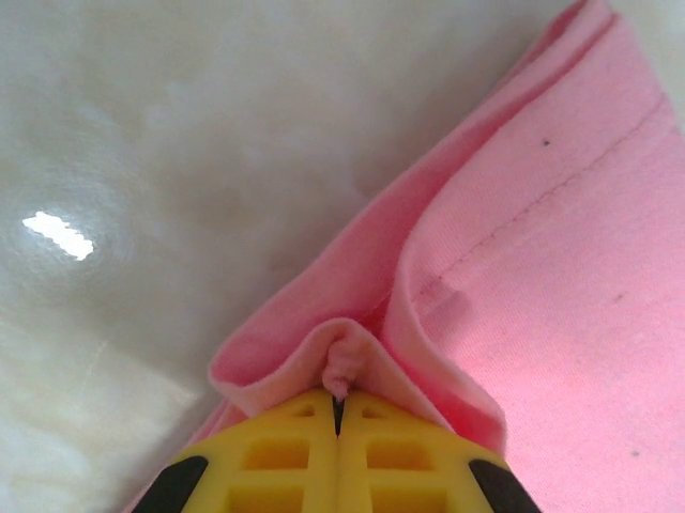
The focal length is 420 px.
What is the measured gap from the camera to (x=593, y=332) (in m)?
0.104

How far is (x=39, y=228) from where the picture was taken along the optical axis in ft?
0.247

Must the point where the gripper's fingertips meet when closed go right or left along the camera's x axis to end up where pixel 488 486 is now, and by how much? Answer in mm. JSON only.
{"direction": "right", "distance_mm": 20}

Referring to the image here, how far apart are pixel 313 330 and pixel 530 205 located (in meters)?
0.052

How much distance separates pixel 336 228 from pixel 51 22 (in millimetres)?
58

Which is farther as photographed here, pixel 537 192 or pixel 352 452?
pixel 537 192

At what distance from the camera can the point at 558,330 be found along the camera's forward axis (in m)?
0.102

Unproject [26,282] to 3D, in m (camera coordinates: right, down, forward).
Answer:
(-0.058, 0.004, 0.078)

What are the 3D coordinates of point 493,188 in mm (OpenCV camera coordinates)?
(32, -15, 85)

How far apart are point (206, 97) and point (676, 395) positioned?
144mm

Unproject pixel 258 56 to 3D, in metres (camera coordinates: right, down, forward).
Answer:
(-0.013, -0.035, 0.072)

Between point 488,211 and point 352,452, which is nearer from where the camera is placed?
point 352,452

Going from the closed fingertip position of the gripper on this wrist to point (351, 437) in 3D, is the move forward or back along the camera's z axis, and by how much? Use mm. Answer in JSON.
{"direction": "back", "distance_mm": 24}

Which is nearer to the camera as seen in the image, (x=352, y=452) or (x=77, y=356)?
(x=352, y=452)

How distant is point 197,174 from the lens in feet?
0.253

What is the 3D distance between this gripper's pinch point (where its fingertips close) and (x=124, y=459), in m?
0.051

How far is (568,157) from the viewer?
0.283 feet

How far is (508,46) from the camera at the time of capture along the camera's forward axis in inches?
3.10

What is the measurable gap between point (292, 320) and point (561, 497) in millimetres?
104

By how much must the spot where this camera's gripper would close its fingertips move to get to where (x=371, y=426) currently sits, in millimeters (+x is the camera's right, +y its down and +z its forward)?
(6, -5, -19)

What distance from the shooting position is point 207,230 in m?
0.081

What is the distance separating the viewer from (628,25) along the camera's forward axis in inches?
3.13

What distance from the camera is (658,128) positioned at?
87mm

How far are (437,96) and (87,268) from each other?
0.074 meters
